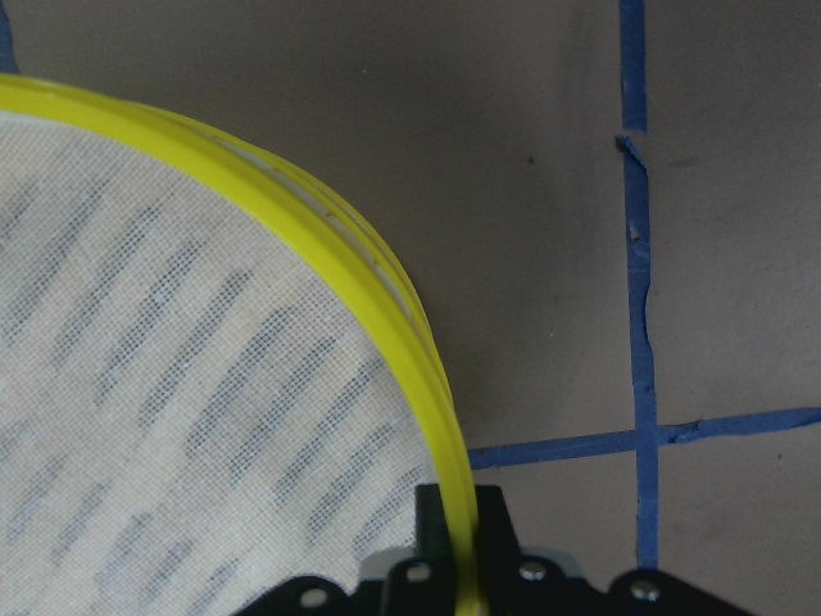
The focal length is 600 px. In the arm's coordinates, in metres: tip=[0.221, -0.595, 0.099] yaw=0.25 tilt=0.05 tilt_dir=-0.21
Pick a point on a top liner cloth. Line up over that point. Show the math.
Top liner cloth: at (154, 424)
Spot straight below the gripper: (430, 409)
Gap right in the image ≈ -0.081 m
Gap up in the image ≈ 0.028 m, after correcting for the viewing angle (in raw pixels, the point is below the landing spot)
Image right, in the arm's axes = (cos(yaw), sin(yaw)) = (cos(0.25), sin(0.25)) = (0.969, 0.247)
Image up, in the arm's axes = (-sin(yaw), cos(yaw)) = (-0.247, 0.969)
Move = gap right · image right + gap up · image up = -0.081 · (0.969, 0.247) + 0.028 · (-0.247, 0.969) = (-0.085, 0.007) m
New position = tip + move = (0.221, -0.595) + (-0.085, 0.007) = (0.136, -0.588) m
Length of the move = √((-0.085)² + 0.007²) = 0.085 m
Lined up before moving (within 0.02 m)? 0.085 ≥ 0.02, so no
